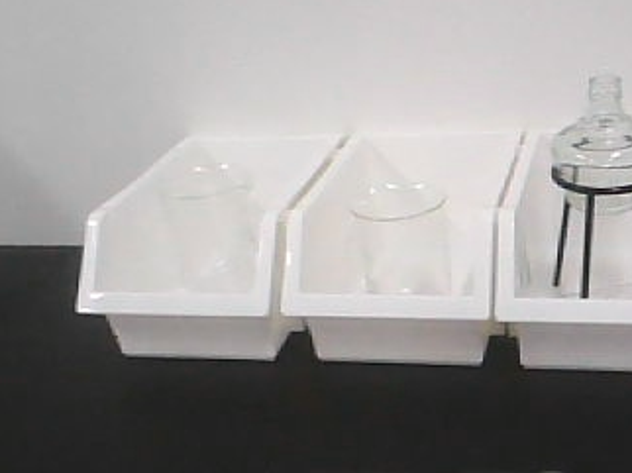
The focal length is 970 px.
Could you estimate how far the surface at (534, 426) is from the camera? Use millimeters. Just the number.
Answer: 619
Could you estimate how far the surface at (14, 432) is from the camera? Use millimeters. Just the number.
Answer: 713
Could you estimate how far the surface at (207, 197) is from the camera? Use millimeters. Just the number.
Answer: 843
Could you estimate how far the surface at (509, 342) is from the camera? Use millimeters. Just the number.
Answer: 716
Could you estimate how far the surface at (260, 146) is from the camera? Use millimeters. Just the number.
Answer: 900
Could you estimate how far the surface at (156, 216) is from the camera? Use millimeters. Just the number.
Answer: 824
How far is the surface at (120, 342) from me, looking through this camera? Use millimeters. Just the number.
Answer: 782
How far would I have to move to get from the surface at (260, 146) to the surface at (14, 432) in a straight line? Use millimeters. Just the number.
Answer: 332
